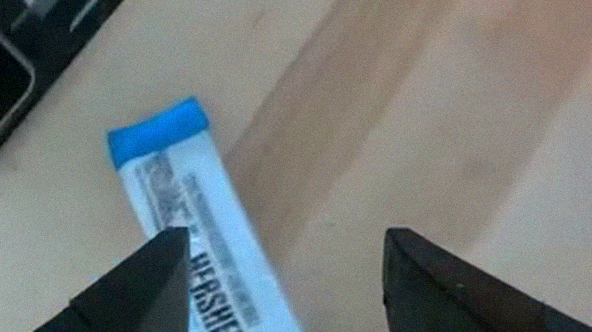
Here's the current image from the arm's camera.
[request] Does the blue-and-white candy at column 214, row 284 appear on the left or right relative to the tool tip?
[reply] Left
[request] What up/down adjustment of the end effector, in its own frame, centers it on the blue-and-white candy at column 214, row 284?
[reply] 3.2 cm down
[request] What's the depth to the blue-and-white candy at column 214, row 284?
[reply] 16.1 cm
